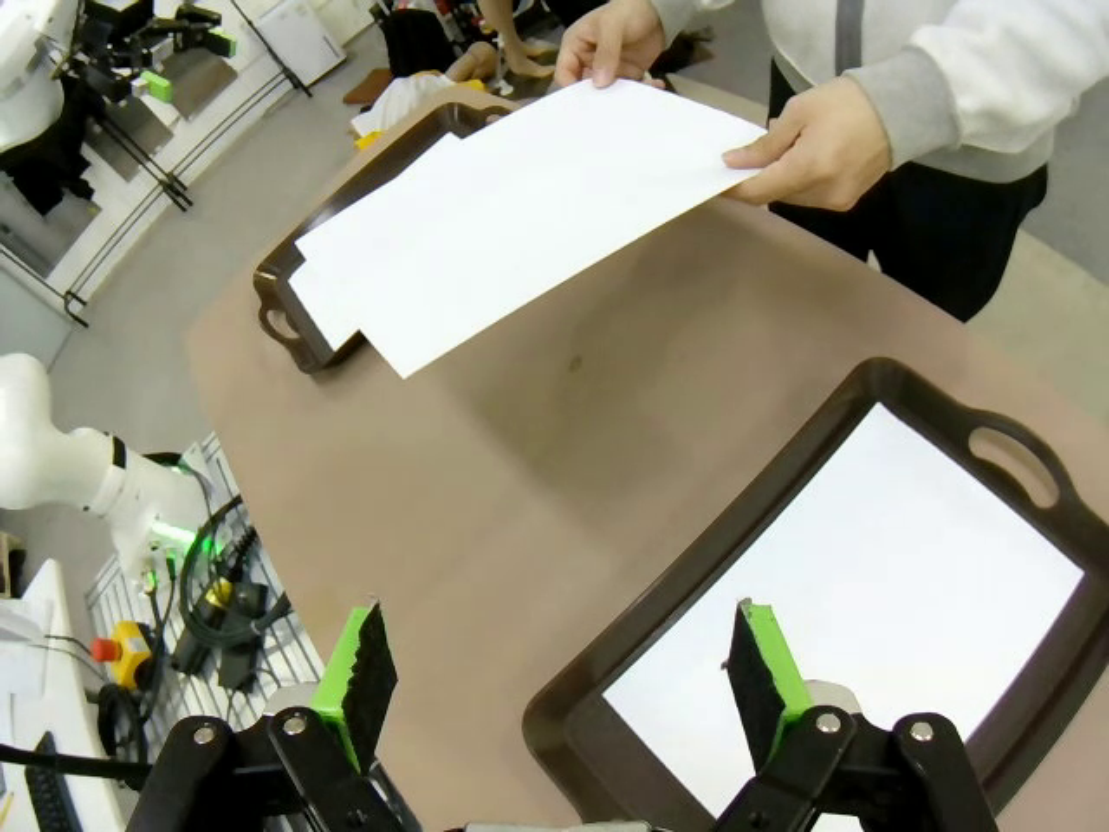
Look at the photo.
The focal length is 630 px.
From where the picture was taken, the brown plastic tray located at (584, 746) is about four hundred five millimetres away.
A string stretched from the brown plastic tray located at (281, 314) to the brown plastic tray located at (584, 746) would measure six hundred fifty-two millimetres.
